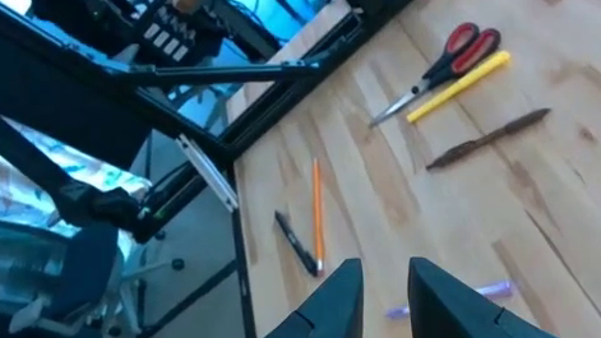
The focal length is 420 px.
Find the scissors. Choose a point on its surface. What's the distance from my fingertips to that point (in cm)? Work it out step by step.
Where the fingertips would meet: pixel (393, 280), depth ≈ 10.9 cm
Scissors: pixel (438, 69), depth ≈ 52.0 cm
Ahead = object depth - fingertip depth = 52.0 - 10.9 = 41.1 cm
Right of the fingertips ≈ 9.6 cm
Down from the fingertips ≈ -19.4 cm
Distance = √(ahead² + right² + down²) = √(41.1² + 9.6² + (-19.4)²) = 46.5 cm
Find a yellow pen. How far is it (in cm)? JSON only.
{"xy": [461, 86], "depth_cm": 49.0}
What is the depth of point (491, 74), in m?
0.477
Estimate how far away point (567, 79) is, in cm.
41.7
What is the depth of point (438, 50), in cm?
54.8
